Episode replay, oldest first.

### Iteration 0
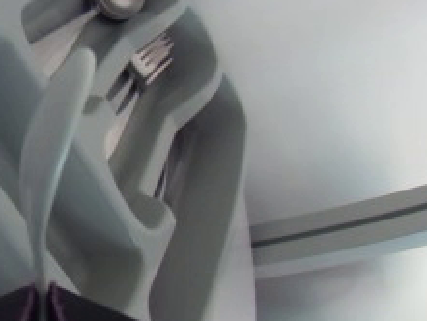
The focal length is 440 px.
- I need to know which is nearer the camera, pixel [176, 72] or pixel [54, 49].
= pixel [54, 49]
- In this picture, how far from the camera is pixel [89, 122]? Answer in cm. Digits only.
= 17.6
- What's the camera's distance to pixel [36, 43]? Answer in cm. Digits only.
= 21.9
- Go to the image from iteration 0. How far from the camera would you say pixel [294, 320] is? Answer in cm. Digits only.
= 108.2

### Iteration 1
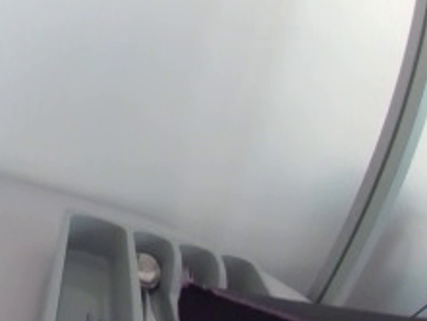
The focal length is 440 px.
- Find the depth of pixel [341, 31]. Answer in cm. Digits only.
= 88.5
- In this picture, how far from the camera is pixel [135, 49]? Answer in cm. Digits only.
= 75.2
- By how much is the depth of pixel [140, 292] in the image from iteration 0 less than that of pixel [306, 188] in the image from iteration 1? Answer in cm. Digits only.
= 77.2
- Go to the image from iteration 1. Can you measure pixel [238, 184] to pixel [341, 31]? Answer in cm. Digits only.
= 38.9
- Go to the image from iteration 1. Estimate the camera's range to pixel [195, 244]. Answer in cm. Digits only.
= 59.9
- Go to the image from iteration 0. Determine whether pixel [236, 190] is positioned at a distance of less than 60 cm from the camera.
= yes
